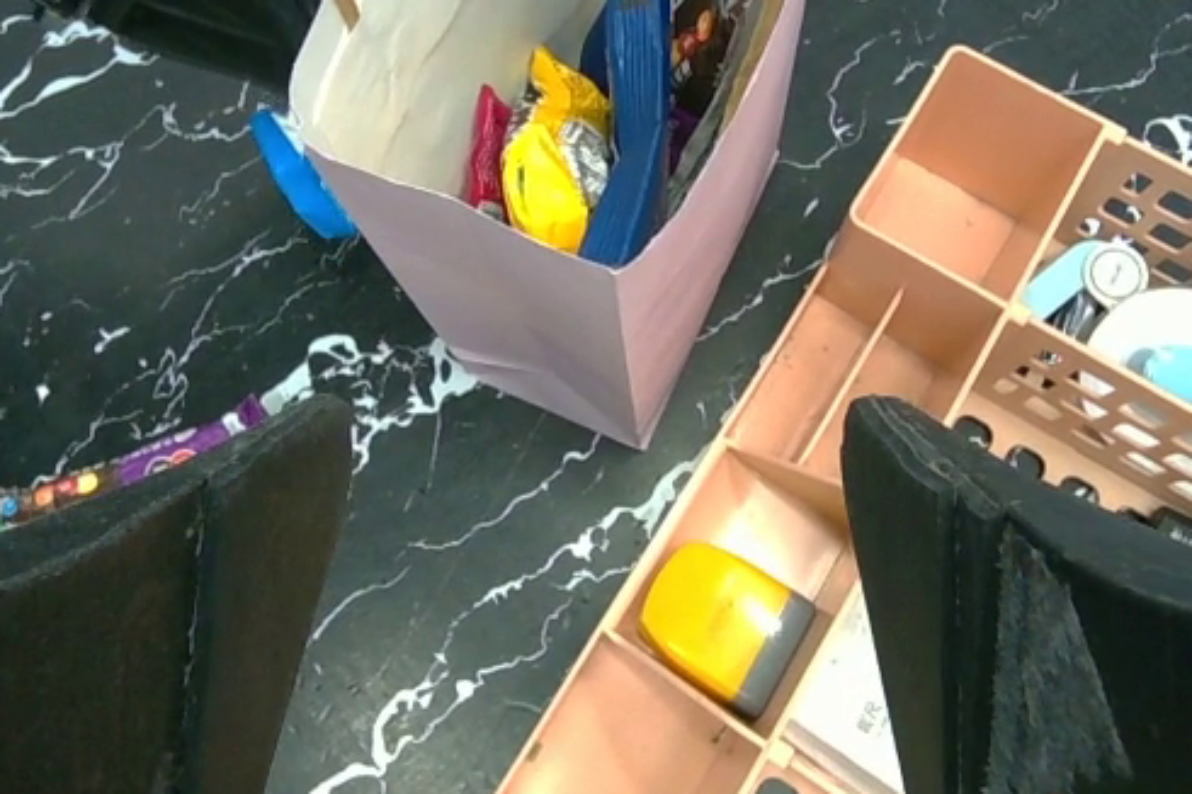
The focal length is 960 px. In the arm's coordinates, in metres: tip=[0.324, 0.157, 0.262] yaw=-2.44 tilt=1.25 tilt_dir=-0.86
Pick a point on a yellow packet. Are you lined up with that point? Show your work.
Yellow packet: pixel (552, 163)
Going straight down, the gripper lands at: (629, 569)
Error right in the image ≈ -0.020 m
Error up in the image ≈ 0.103 m
Image right, in the arm's axes = (cos(yaw), sin(yaw)) = (cos(-2.44), sin(-2.44)) = (-0.764, -0.645)
Image up, in the arm's axes = (-sin(yaw), cos(yaw)) = (0.645, -0.764)
Move = error right × image right + error up × image up = -0.020 × (-0.764, -0.645) + 0.103 × (0.645, -0.764) = (0.082, -0.066) m
Goal = tip + move = (0.324, 0.157) + (0.082, -0.066) = (0.406, 0.091) m
Length of the move = √(0.082² + (-0.066)²) = 0.105 m
Lined up (within 0.02 m)? 0.105 ≥ 0.02, so no
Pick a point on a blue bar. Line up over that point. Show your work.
Blue bar: pixel (634, 30)
Going straight down, the gripper lands at: (629, 569)
Error right in the image ≈ 0.005 m
Error up in the image ≈ 0.121 m
Image right, in the arm's axes = (cos(yaw), sin(yaw)) = (cos(-2.44), sin(-2.44)) = (-0.764, -0.645)
Image up, in the arm's axes = (-sin(yaw), cos(yaw)) = (0.645, -0.764)
Move = error right × image right + error up × image up = 0.005 × (-0.764, -0.645) + 0.121 × (0.645, -0.764) = (0.074, -0.096) m
Goal = tip + move = (0.324, 0.157) + (0.074, -0.096) = (0.398, 0.061) m
Length of the move = √(0.074² + (-0.096)²) = 0.121 m
Lined up to begin with (within 0.02 m)? 0.121 ≥ 0.02, so no
